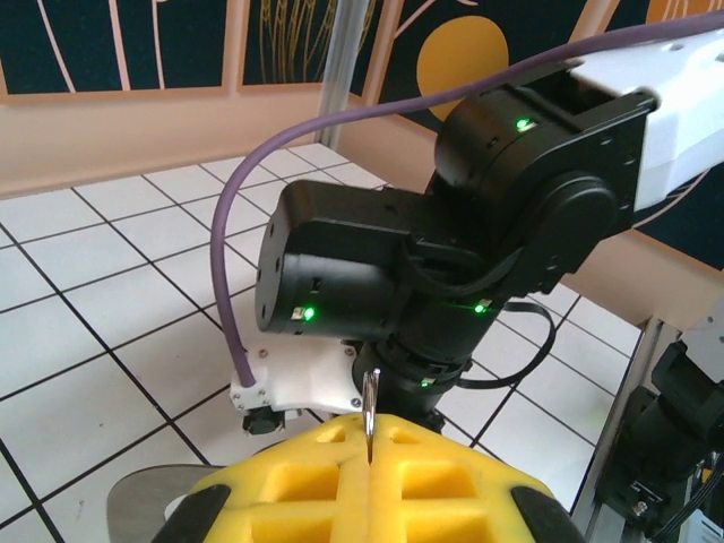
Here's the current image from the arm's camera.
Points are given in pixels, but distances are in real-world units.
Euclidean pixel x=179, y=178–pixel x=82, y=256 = 234 mm.
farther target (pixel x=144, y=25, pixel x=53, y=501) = Pixel x=144, y=25.
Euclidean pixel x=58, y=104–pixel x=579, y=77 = 646 mm.
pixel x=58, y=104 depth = 583 mm.
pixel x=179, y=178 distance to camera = 699 mm.
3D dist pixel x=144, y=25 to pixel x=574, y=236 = 669 mm.
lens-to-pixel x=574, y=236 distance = 174 mm.
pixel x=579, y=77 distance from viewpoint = 187 mm.
